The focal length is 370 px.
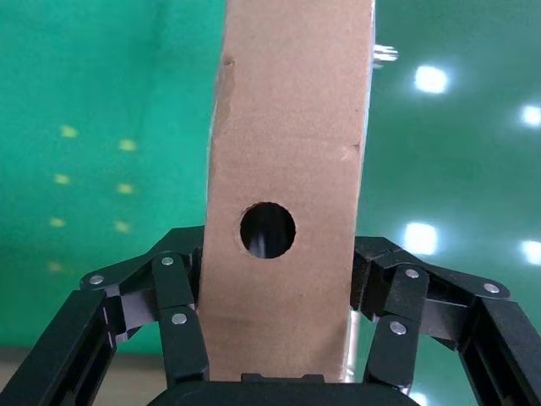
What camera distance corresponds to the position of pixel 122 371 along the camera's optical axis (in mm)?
417

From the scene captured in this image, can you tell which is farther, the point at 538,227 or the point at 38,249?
the point at 538,227

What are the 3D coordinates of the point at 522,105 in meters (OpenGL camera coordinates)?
(0.449, 0.175, -0.692)

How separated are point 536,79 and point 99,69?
750mm

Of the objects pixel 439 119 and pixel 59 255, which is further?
pixel 439 119

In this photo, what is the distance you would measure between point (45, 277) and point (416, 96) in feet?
1.952

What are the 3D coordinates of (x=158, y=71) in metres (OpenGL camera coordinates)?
(-0.146, 0.171, -0.471)

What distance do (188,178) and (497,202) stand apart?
51.6 centimetres

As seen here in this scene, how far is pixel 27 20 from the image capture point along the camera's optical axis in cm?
42.2

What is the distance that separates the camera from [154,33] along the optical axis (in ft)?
1.555

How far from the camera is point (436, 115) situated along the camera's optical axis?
623 millimetres

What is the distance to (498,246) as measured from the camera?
0.635 m

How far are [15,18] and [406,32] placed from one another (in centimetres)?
56.7

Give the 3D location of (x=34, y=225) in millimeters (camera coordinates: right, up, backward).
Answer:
(-274, -26, -405)

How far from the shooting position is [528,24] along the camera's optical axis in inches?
28.52

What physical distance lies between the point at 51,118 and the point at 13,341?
0.259 metres

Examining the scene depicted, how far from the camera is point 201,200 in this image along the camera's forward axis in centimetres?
47.6

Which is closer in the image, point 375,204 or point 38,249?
point 38,249

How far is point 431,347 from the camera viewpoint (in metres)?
0.572

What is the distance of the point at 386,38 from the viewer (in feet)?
1.991

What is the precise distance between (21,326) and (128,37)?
0.373m
